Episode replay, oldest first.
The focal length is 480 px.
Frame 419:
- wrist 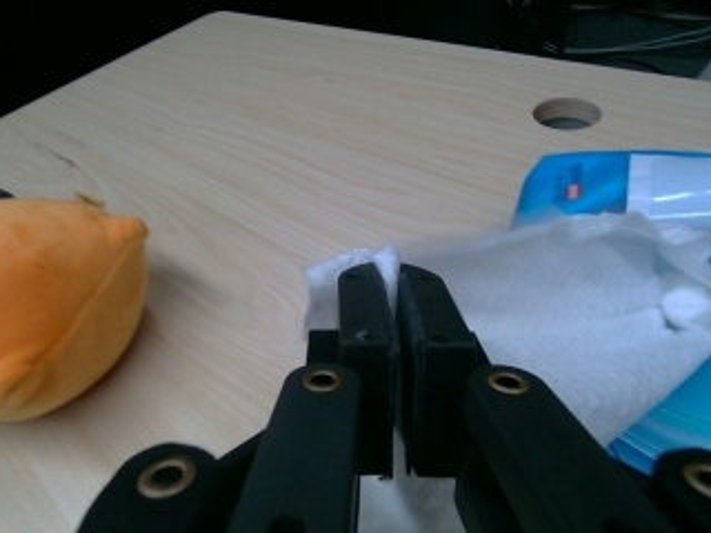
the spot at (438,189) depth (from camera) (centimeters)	33.7
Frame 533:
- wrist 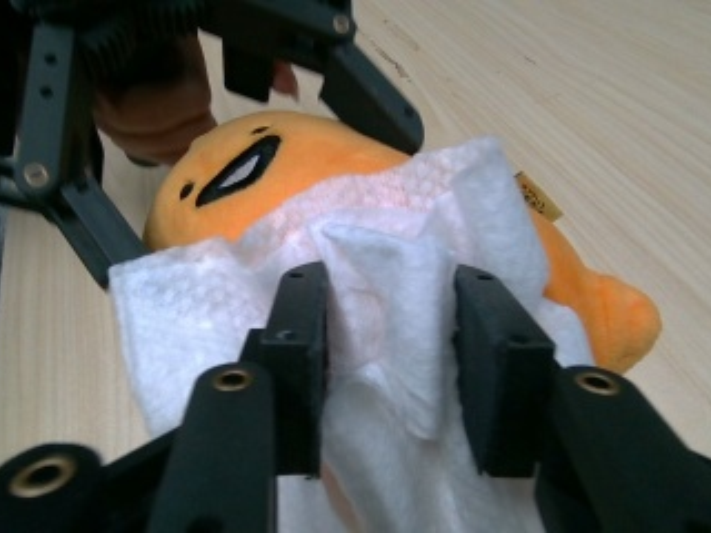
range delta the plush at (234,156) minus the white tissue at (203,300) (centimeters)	4.3
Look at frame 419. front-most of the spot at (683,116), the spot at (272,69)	spot at (683,116)
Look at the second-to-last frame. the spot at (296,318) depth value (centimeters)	27.3
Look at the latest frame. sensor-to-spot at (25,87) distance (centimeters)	11.4
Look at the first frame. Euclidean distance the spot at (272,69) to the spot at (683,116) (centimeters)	38.2
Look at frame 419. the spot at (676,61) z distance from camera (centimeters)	174.9
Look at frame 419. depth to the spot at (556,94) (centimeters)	40.1
